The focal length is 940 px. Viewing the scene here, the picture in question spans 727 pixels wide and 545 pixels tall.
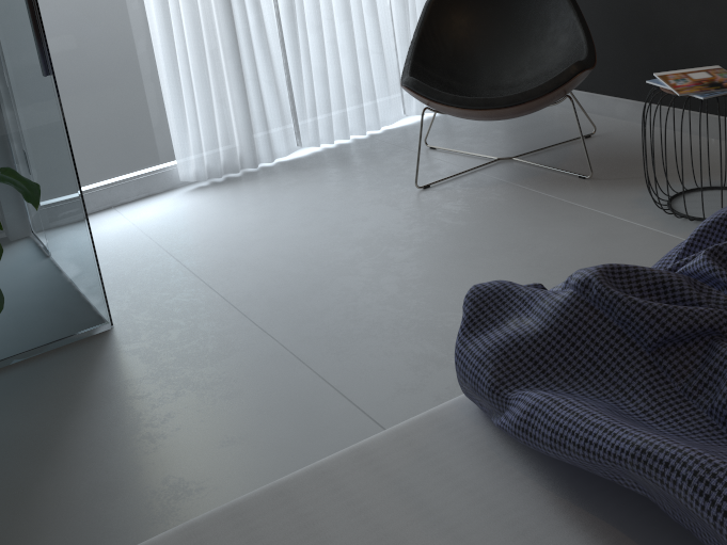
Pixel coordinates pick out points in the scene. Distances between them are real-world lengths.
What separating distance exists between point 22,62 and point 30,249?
0.56 m

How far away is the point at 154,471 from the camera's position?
90.0 inches

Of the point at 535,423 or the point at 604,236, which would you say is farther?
the point at 604,236

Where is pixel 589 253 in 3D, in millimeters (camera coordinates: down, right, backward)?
(-65, 721, -3070)

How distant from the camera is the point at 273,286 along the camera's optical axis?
3.16m

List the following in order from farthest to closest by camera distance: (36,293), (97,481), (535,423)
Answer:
1. (36,293)
2. (97,481)
3. (535,423)

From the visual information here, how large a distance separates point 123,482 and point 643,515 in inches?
53.2

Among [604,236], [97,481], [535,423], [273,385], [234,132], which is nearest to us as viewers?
[535,423]

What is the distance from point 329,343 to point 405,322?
9.2 inches

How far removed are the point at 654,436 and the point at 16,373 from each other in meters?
2.17

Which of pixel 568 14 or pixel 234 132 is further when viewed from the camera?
pixel 234 132

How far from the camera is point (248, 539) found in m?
1.34

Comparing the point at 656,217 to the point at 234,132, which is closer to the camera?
the point at 656,217

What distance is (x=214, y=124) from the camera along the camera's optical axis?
4.18 metres

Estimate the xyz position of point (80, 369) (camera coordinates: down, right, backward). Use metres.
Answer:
(0.29, -0.83, -2.80)

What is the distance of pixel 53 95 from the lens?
2706mm

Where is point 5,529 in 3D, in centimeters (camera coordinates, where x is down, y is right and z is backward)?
(57, -80, -216)

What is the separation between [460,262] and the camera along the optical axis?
10.3ft

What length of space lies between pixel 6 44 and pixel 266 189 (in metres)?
1.64

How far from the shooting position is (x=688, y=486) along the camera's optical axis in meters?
1.08

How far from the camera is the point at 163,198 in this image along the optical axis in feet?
13.6

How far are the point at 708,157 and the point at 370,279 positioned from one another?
1337mm

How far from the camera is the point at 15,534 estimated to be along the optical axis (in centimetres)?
214
